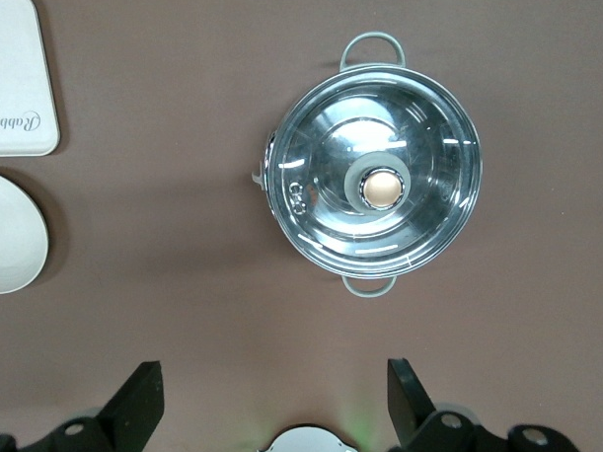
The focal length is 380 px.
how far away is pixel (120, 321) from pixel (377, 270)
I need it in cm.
43.9 cm
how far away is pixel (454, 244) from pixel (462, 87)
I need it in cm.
22.8 cm
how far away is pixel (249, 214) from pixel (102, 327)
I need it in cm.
32.1 cm
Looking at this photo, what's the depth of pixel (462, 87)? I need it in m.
0.524 m
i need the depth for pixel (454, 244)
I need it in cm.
58.6 cm
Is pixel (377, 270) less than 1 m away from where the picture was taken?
yes
